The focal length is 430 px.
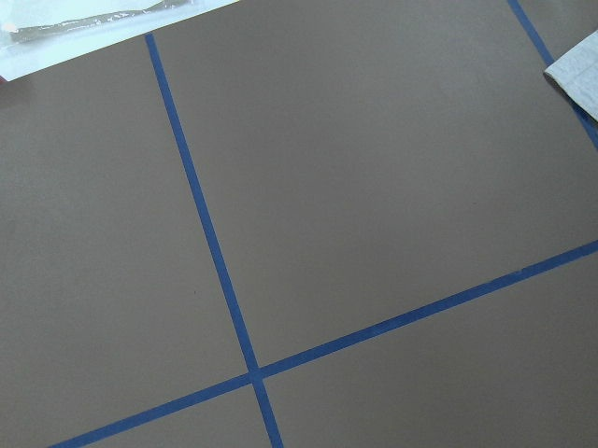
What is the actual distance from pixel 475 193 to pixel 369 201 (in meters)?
0.106

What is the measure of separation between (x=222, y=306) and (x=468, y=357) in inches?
9.28

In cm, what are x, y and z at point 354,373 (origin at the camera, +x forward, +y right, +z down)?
(40.3, 5.1, 13.7)

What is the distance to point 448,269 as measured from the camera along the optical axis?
42.1cm

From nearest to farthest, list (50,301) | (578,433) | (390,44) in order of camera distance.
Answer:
(578,433) → (50,301) → (390,44)

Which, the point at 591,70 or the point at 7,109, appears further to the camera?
the point at 7,109

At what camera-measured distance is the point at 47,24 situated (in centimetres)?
62.9

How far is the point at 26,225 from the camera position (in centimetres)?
45.6

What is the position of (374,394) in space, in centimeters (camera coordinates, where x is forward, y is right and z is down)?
(39.8, 6.8, 15.4)

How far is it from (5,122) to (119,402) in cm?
33.7

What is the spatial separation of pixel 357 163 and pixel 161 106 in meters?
0.226

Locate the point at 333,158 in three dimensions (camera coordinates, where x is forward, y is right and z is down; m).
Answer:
(0.456, 0.035, -0.072)

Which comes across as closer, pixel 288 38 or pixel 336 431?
pixel 336 431

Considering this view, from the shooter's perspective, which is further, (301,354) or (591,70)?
(591,70)

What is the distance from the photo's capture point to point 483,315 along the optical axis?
0.409m

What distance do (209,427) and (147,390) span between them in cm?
6.9

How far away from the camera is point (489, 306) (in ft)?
1.347

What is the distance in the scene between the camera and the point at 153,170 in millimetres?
464

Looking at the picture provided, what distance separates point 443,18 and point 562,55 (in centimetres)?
13.4

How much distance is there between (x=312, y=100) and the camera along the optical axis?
0.474 meters

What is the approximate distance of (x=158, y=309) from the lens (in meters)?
0.427

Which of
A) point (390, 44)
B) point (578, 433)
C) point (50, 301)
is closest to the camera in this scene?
point (578, 433)

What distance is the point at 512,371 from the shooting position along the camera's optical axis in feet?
1.297
